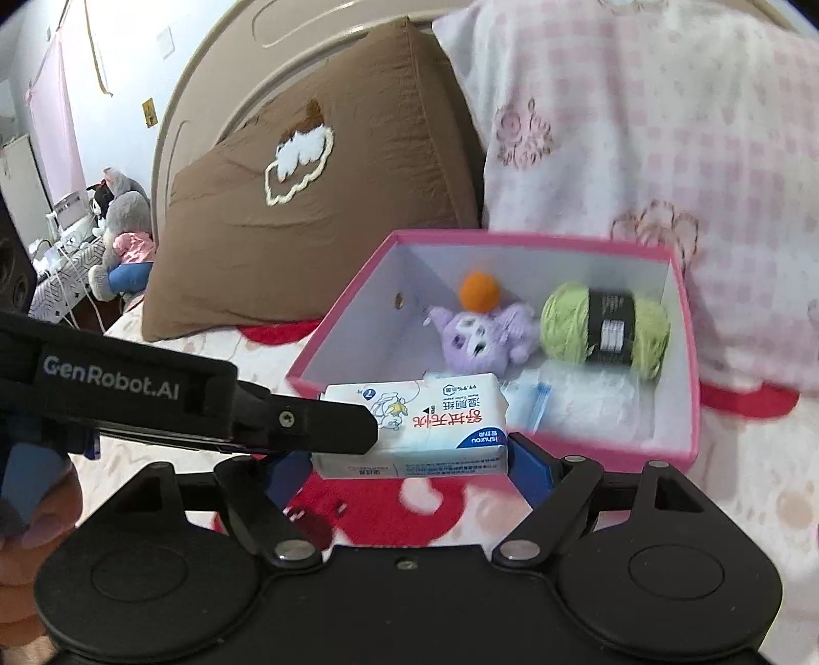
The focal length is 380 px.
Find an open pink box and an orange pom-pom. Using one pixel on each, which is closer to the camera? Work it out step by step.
Open pink box: pixel (689, 358), depth: about 20.4 cm
Orange pom-pom: pixel (479, 290), depth: about 37.2 cm
Depths: 20.4 < 37.2
Closer: open pink box
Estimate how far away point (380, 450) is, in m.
0.122
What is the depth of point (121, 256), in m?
0.923
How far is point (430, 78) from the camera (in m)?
0.356
